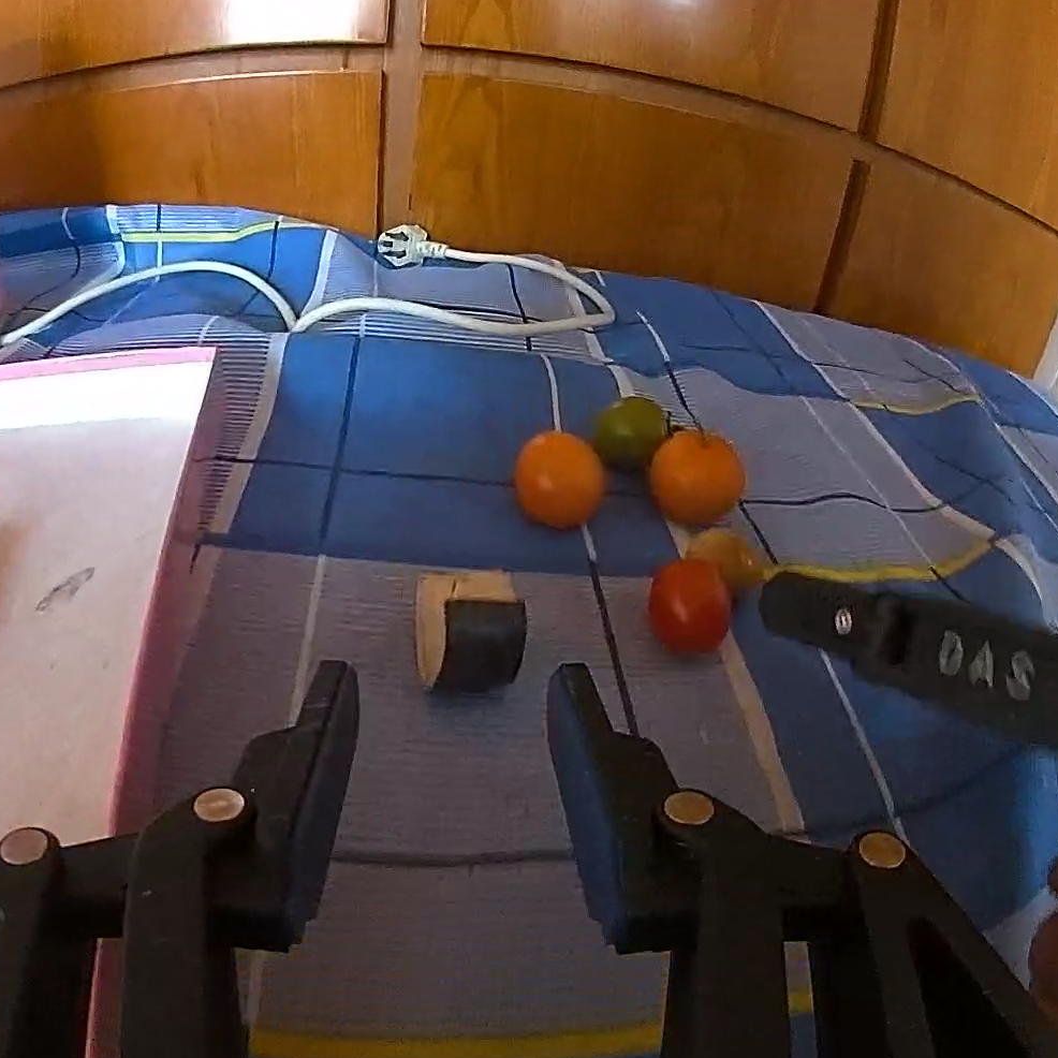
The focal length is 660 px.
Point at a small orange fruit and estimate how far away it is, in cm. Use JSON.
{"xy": [559, 472], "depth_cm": 23.4}
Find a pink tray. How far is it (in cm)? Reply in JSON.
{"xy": [34, 497], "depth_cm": 21.9}
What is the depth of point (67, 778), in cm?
13.6
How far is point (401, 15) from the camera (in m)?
0.369
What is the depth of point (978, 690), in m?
0.080
